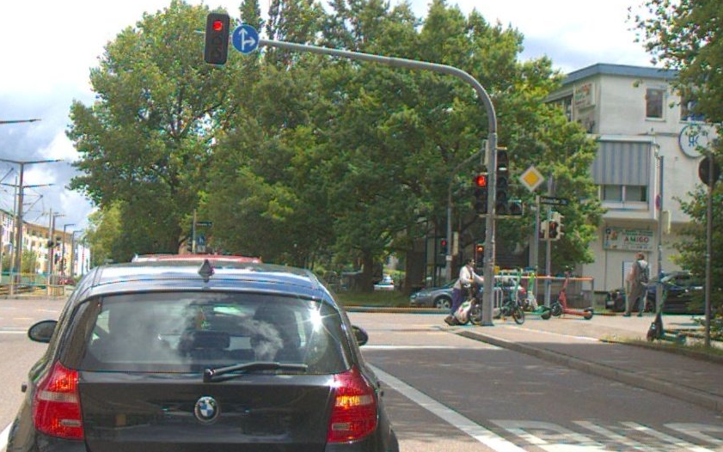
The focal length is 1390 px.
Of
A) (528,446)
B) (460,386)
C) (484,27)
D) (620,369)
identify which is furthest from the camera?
(484,27)

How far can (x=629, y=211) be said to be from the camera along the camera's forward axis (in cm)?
6398

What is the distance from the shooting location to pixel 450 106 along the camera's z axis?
65.1 m

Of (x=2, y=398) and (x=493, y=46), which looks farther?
(x=493, y=46)

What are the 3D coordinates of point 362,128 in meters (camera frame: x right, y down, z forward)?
(0.00, -3.94, 59.24)

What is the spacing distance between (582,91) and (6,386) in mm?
53352

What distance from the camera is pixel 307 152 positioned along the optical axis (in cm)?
6615

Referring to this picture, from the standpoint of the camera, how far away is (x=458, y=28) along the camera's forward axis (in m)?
60.2

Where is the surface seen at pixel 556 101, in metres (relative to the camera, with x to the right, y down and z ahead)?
(9.51, -5.83, 69.47)

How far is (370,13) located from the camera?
70.0m

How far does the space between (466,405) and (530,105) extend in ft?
147

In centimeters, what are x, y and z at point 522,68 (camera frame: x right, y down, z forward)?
(643, -607, 5695)

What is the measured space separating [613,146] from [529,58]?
22.9 ft

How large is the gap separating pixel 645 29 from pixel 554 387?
968 centimetres

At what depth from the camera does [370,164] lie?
189 feet

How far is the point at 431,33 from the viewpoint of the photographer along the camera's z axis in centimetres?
6178

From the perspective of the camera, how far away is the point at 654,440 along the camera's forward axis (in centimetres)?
1203

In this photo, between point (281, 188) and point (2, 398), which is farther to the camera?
point (281, 188)

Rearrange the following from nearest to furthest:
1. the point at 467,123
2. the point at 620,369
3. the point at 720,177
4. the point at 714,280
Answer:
1. the point at 620,369
2. the point at 714,280
3. the point at 720,177
4. the point at 467,123

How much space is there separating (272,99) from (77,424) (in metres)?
66.6

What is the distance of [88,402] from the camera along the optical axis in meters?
5.48

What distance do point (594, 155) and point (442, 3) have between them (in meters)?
16.7
